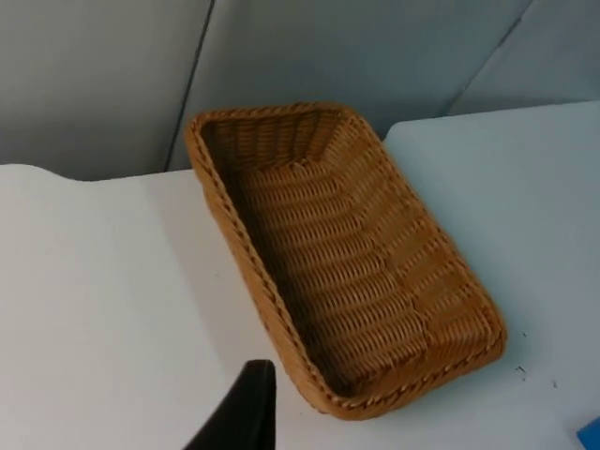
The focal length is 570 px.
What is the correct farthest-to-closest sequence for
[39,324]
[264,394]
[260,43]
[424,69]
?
[424,69], [260,43], [39,324], [264,394]

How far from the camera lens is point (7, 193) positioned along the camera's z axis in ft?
1.58

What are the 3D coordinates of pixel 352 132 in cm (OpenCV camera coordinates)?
(5.2, -10.8, 60.3)

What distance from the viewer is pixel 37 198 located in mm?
490

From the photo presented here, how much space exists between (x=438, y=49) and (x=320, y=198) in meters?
0.24

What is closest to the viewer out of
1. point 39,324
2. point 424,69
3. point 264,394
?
point 264,394

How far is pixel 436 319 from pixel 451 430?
97mm

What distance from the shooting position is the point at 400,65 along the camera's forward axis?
674 millimetres

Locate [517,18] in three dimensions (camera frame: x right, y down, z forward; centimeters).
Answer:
(25.8, -26.2, 70.0)

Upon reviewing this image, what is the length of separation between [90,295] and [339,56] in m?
0.35

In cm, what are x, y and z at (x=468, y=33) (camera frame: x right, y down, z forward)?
(19.4, -23.8, 68.1)

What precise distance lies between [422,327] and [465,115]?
1.268 feet

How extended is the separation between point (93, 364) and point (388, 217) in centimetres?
30.3

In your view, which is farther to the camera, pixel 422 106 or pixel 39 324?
pixel 422 106

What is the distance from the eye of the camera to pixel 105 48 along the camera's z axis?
0.48m

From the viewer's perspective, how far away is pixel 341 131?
612 mm

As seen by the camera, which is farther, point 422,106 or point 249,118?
point 422,106

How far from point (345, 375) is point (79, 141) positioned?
0.33m

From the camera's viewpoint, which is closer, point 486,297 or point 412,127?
point 486,297

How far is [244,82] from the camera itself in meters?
0.58

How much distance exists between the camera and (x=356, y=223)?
0.60 m

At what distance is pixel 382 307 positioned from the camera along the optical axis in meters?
0.54

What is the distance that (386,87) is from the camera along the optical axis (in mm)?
699
